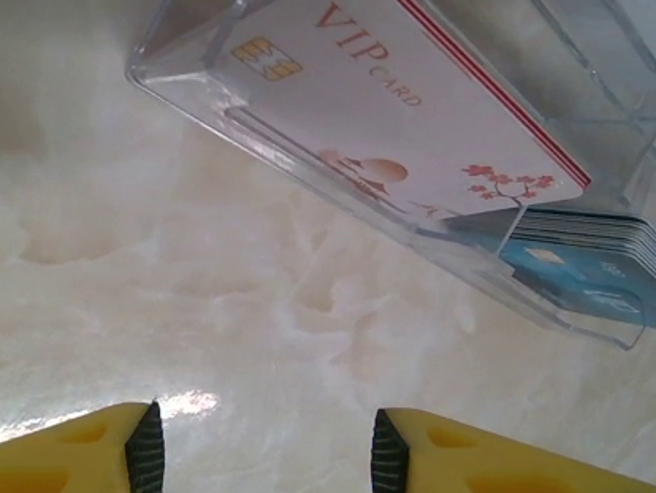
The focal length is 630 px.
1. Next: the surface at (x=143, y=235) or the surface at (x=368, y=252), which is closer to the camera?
The surface at (x=143, y=235)
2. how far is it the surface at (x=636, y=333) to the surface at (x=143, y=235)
0.256 metres
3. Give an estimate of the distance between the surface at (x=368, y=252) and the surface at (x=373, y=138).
0.055 metres
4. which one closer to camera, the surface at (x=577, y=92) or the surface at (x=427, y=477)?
The surface at (x=427, y=477)
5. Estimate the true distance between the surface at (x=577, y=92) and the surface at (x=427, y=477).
0.183 metres
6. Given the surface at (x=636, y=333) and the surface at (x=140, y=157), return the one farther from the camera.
The surface at (x=636, y=333)
